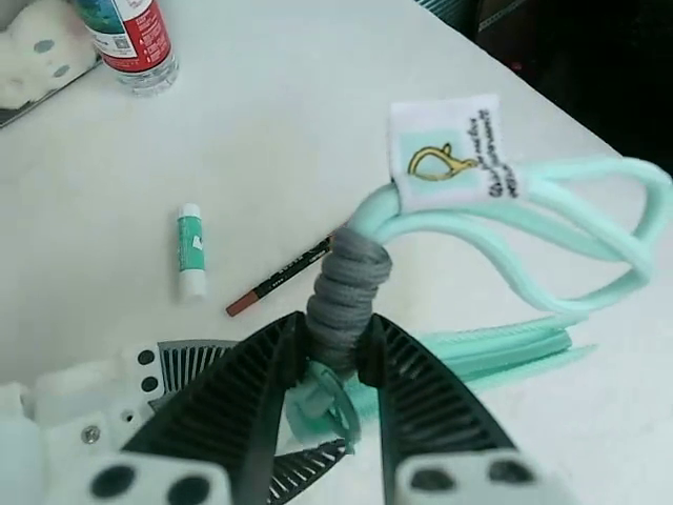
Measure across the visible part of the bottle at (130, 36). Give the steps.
Real size ≈ 5.9 cm
Opposite edges: (100, 53), (163, 20)
Apparent size = √((163 - 100)² + (53 - 20)²) = 71 px
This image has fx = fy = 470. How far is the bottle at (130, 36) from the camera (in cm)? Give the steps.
Distance from the camera = focal length · real size / apparent size = 470 · 5.9 / 71 = 39.1 cm
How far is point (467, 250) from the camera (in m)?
0.39
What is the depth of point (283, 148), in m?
0.41
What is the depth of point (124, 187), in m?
0.40
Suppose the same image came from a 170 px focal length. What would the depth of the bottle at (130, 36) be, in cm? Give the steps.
Distance from the camera = focal length · real size / apparent size = 170 · 5.9 / 71 = 14.1 cm
